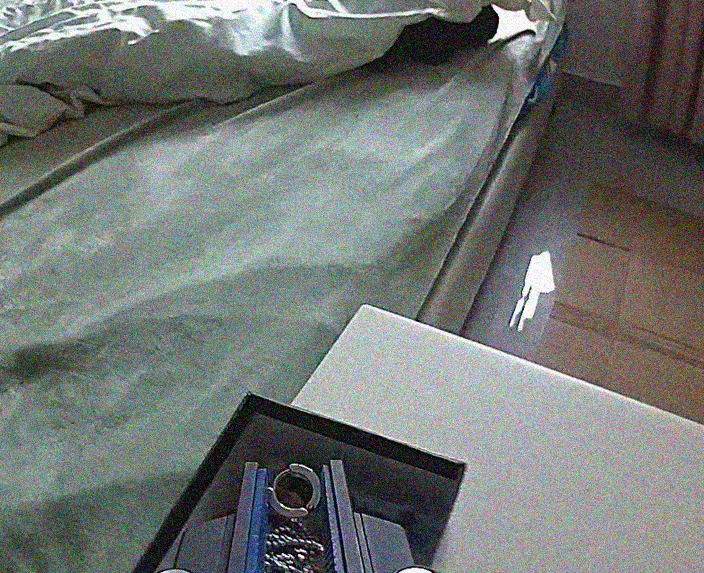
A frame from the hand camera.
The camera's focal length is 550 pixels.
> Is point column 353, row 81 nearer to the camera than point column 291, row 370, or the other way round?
Point column 291, row 370
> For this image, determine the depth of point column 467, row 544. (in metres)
About 0.245 meters
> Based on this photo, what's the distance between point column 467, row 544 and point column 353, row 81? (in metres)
About 0.571 meters
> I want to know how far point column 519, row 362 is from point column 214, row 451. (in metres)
About 0.194 meters
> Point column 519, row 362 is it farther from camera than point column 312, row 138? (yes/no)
No
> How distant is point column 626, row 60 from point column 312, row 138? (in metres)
About 1.285 meters
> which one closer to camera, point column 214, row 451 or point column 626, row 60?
Point column 214, row 451
